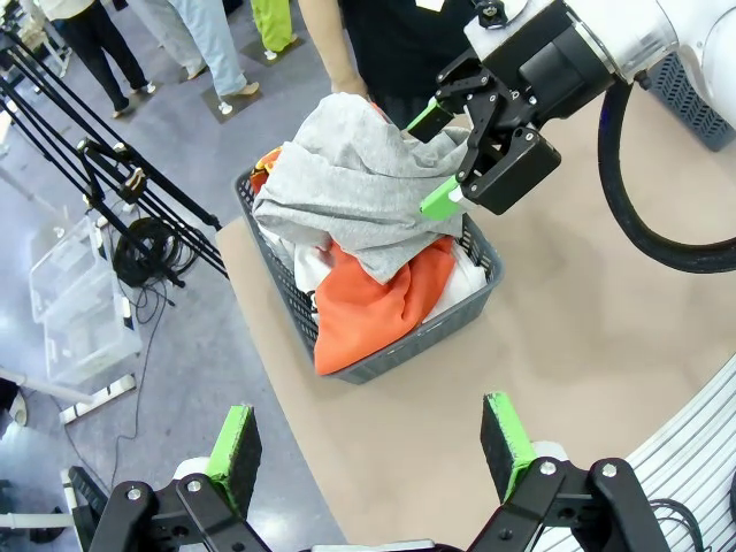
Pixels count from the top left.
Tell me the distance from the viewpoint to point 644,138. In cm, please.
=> roughly 57.9 cm
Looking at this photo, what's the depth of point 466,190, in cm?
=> roughly 26.1 cm
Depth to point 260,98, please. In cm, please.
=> roughly 207.5 cm
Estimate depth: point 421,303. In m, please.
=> roughly 0.412 m
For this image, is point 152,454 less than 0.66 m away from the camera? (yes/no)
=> no
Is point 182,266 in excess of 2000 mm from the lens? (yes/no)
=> no
